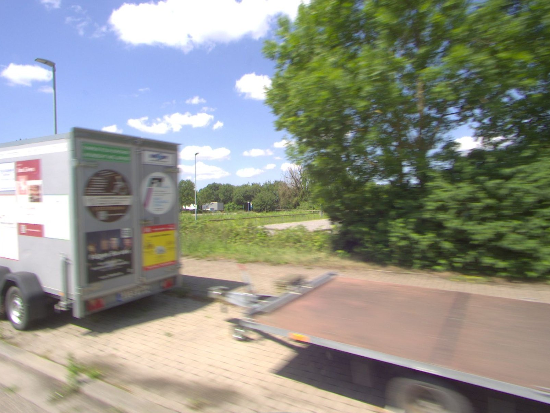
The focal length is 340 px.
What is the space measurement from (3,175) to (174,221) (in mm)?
2382

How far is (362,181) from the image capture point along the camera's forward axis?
890 centimetres

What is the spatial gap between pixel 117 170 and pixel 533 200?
7.66m

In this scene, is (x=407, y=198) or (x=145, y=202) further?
(x=407, y=198)

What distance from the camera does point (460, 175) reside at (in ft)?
23.0

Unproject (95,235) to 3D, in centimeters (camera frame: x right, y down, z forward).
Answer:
(-217, 33, 412)

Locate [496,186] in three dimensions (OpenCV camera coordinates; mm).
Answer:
(3793, -334, 5731)

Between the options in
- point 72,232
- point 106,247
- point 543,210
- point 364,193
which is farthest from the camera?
point 364,193

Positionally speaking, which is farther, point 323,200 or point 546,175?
point 323,200

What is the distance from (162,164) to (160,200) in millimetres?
499

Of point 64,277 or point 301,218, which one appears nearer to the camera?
point 64,277

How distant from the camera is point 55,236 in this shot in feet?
13.7

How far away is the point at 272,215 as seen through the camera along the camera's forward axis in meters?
54.9

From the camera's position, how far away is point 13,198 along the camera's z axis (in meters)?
4.70

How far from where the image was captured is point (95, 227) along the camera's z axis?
4098 mm

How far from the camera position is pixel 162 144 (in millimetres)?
4957

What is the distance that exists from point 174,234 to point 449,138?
8513 millimetres

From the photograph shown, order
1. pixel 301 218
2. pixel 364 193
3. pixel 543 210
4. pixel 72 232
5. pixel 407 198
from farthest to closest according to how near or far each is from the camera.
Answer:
pixel 301 218 > pixel 364 193 > pixel 407 198 > pixel 543 210 > pixel 72 232

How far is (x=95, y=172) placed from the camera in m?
4.11

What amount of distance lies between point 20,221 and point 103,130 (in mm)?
1828

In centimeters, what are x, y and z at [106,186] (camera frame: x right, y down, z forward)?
(-209, -24, 423)

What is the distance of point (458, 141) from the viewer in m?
9.99

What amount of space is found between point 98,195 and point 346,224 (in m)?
5.75
